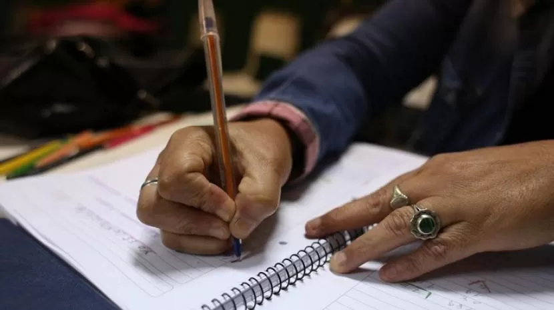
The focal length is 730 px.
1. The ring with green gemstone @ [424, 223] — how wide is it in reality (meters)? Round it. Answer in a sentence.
Measured across, the ring with green gemstone @ [424, 223] comes to 0.02 m.
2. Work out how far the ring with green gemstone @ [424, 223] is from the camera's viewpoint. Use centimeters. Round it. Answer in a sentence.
Seen from the camera, the ring with green gemstone @ [424, 223] lies at a depth of 48 cm.
